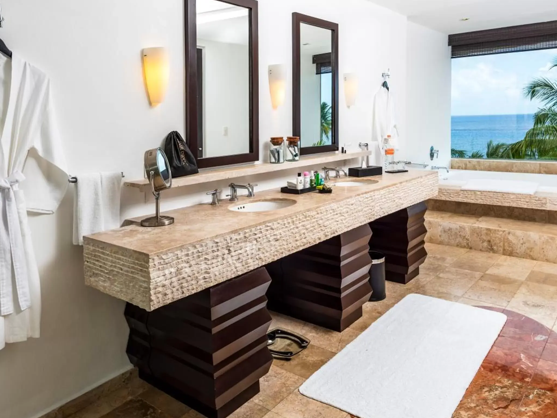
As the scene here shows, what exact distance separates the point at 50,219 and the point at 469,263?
3539mm

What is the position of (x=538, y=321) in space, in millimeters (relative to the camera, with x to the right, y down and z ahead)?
(1712, 737, 3032)

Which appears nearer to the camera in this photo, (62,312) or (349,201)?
(62,312)

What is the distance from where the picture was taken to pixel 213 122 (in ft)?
8.98

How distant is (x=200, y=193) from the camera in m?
2.77

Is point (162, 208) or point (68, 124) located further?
point (162, 208)

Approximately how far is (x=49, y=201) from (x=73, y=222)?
0.14 m

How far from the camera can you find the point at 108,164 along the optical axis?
7.54ft

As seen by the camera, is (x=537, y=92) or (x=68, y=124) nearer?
(x=68, y=124)

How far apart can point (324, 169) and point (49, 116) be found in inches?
85.0

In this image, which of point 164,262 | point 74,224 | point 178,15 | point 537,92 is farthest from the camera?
point 537,92

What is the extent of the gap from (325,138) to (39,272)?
232cm

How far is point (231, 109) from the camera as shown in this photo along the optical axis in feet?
9.29

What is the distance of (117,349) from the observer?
2.44 m

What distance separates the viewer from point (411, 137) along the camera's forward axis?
219 inches

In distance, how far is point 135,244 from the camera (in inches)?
73.6

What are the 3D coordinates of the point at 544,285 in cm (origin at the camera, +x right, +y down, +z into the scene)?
(212, 61, 368)

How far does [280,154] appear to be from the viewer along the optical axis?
3.13m

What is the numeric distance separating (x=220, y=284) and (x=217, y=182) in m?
0.97

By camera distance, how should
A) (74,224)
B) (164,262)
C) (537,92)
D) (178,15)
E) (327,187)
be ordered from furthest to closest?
(537,92)
(327,187)
(178,15)
(74,224)
(164,262)

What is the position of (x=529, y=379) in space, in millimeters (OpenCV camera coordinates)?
(1271, 865, 2344)

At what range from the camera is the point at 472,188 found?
498 centimetres

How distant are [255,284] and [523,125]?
310 inches
